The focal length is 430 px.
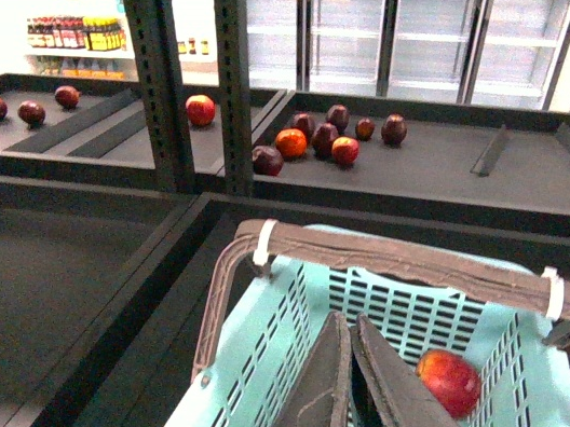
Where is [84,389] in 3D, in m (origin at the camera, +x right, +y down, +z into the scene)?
(-0.239, 0.211, 0.515)

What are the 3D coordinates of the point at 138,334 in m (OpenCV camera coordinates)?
(-0.209, 0.174, 0.617)

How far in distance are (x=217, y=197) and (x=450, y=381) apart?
56.5cm

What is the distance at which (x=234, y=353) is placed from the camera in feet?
1.225

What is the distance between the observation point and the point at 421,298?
511mm

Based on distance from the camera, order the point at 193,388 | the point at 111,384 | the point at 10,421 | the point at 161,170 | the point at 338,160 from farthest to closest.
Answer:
the point at 338,160 > the point at 161,170 > the point at 111,384 > the point at 10,421 > the point at 193,388

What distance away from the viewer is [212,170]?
971 millimetres

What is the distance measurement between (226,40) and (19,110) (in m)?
1.054

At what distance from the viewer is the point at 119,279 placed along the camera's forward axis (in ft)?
2.123

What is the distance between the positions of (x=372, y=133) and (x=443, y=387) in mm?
1063

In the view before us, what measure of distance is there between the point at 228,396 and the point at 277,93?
4.370 ft

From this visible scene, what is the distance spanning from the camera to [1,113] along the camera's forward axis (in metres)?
1.510

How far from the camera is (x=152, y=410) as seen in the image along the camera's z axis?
1.699 ft

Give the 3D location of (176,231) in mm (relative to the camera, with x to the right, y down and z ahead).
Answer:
(-189, 32, 766)

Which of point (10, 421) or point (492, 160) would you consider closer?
point (10, 421)

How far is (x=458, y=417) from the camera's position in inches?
18.52

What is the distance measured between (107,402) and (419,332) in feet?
1.290

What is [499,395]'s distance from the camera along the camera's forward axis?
41.5 centimetres

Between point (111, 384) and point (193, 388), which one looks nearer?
point (193, 388)

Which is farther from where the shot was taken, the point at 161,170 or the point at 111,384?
the point at 161,170

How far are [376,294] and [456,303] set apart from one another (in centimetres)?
9.6

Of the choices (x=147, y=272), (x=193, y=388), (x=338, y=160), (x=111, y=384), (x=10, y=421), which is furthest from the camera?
(x=338, y=160)

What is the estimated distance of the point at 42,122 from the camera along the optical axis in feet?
4.924
